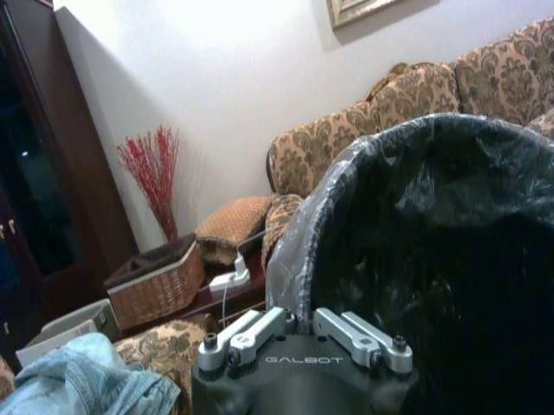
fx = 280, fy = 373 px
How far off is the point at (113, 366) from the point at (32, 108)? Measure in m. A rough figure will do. Approx. 1.51m.
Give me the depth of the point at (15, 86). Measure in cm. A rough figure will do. Approx. 157cm.
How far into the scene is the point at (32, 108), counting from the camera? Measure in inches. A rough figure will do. Approx. 63in.
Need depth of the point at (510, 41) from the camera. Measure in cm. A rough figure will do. Approx. 178cm.
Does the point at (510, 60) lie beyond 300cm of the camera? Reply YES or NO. NO.
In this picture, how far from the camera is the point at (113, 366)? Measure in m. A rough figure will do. Approx. 0.71m.
